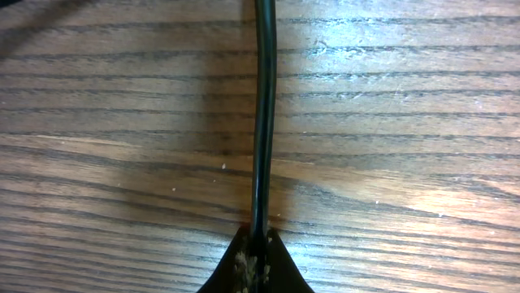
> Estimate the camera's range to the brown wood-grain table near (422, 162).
roughly 3.5 in
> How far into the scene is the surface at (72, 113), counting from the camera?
roughly 3.3 in
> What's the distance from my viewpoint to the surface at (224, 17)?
roughly 3.0 in
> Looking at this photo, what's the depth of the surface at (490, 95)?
roughly 3.3 in
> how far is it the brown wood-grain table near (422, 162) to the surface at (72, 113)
roughly 4.6 in
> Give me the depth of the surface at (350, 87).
roughly 3.2 in
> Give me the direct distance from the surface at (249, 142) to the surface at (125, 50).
roughly 1.9 in
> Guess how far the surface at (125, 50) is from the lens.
roughly 3.1 in
